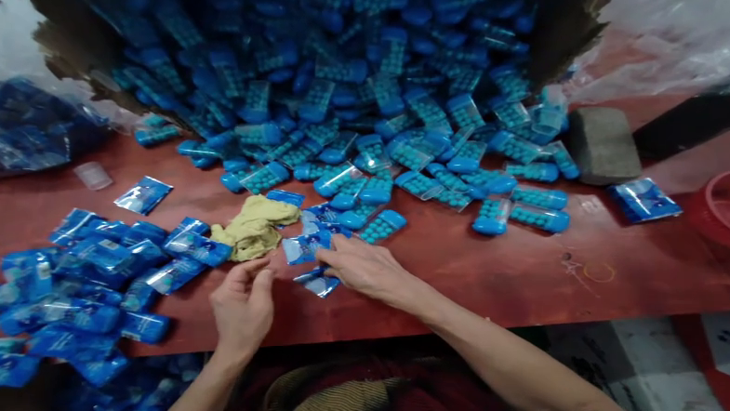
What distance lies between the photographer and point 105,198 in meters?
0.410

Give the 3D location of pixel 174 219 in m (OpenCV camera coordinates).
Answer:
(-0.276, 0.026, 0.399)

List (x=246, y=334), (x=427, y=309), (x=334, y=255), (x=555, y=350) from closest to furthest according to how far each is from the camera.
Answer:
1. (x=246, y=334)
2. (x=427, y=309)
3. (x=334, y=255)
4. (x=555, y=350)

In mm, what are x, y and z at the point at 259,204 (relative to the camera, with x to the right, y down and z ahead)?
(-149, -1, 400)

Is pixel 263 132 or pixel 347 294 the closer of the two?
pixel 347 294

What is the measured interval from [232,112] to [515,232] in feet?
1.483

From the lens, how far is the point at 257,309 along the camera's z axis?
25.5 centimetres

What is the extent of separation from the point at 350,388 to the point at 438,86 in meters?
0.544

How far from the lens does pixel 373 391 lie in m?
0.260

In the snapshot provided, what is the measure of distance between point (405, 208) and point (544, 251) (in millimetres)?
190

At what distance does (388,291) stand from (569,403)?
0.181m

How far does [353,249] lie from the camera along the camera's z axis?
1.073 feet

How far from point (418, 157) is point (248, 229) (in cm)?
26.3

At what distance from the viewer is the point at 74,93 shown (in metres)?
0.451

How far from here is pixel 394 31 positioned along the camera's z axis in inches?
17.40

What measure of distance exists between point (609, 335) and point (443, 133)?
83.1 centimetres

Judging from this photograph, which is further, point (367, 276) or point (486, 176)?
point (486, 176)

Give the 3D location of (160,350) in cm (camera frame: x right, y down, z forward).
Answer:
(-24.0, 22.4, 29.4)

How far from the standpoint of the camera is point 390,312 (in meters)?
0.334

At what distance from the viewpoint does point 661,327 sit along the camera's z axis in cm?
77.1

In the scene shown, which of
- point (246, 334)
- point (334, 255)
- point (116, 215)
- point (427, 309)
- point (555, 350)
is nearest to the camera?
point (246, 334)

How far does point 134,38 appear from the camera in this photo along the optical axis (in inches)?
15.03

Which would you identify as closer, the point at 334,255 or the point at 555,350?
the point at 334,255
